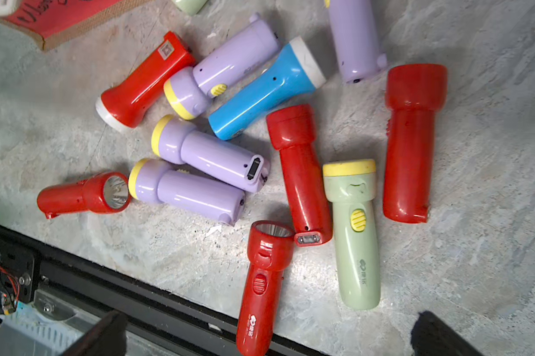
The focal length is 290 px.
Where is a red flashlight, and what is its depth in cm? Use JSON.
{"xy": [417, 84], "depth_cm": 22.9}
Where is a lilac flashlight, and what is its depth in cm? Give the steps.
Pixel: (182, 144)
Endpoints: (203, 171), (217, 138)
Span in the image = √((217 - 203)² + (171 - 138)²) = 36 px
Physical span ≈ 3.5 cm
Distance = focal length · physical span / span in the image = 290 · 3.5 / 36 = 28.2 cm
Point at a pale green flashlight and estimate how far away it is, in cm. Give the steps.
Pixel: (348, 176)
Endpoints: (348, 162), (363, 309)
Span in the image = √((363 - 348)² + (309 - 162)²) = 148 px
Physical span ≈ 11.9 cm
Distance = focal length · physical span / span in the image = 290 · 11.9 / 148 = 23.3 cm
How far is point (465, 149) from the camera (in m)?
0.261
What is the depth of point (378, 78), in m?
0.281
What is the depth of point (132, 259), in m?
0.362
